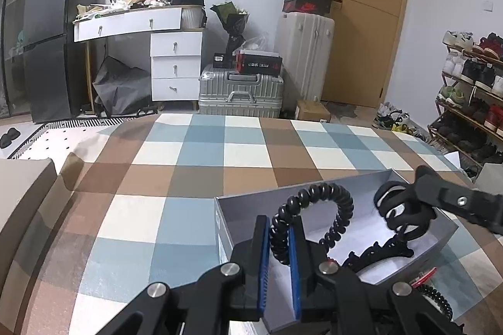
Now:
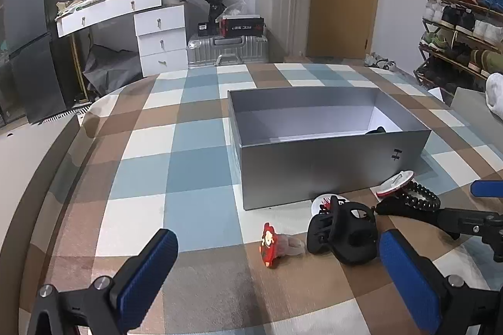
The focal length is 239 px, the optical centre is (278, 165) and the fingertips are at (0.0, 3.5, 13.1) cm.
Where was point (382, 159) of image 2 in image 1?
[399, 271]
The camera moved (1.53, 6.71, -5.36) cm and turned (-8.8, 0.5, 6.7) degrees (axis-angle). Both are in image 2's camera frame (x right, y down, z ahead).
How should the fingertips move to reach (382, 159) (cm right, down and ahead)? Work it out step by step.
Same point in image 1: (399, 271)
Lens distortion: too large to triangulate
Estimated depth ≈ 19.9 cm
Right of the camera ≈ 9.3 cm
Down from the camera ≈ -0.5 cm
Offset = (right, down, depth) − fingertips = (9.3, -0.5, 19.9) − (0.0, 3.5, 13.1) = (9.3, -4.0, 6.8) cm
Would the fingertips close on that exact spot? no
